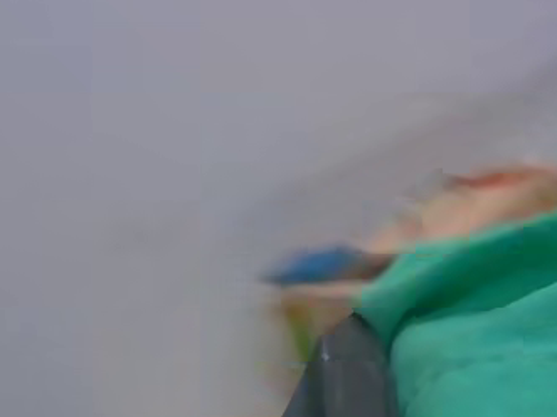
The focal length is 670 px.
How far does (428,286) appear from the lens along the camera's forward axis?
0.291 feet

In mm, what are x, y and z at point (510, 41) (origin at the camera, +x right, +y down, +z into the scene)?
(288, -206, 833)

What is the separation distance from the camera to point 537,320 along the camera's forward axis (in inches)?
2.81

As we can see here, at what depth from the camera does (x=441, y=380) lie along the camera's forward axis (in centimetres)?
6.9

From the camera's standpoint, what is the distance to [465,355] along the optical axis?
7.0 cm

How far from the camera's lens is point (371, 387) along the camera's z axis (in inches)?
2.68

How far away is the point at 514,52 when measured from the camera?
83.7 centimetres

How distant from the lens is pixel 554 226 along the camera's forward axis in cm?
8.9

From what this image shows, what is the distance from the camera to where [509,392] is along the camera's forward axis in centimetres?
6.5

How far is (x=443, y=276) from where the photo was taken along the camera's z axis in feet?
0.292
